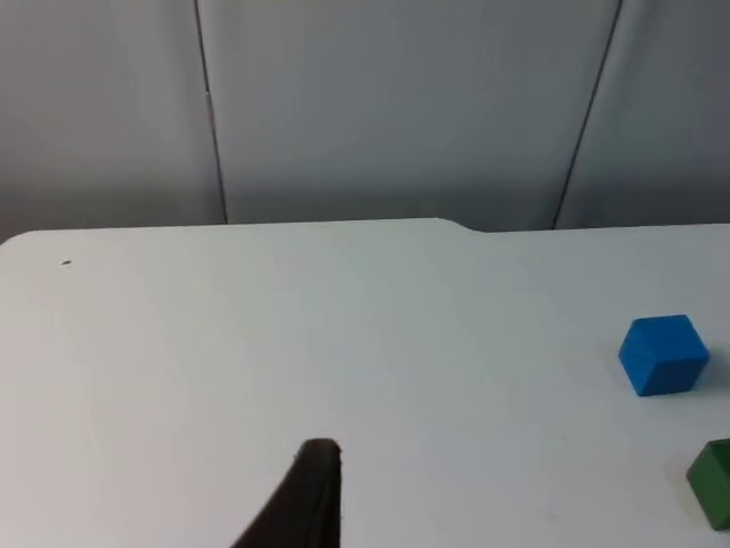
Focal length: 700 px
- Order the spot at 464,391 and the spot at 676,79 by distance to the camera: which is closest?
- The spot at 464,391, by the look of it.
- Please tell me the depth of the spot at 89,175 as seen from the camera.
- Close to 79.7 cm.
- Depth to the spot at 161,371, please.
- That's 63.3 cm.
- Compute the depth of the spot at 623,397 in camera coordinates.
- 62.4 cm, roughly.
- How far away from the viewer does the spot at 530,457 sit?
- 57.8 cm, roughly.
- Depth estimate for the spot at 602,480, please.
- Maybe 56.7 cm.
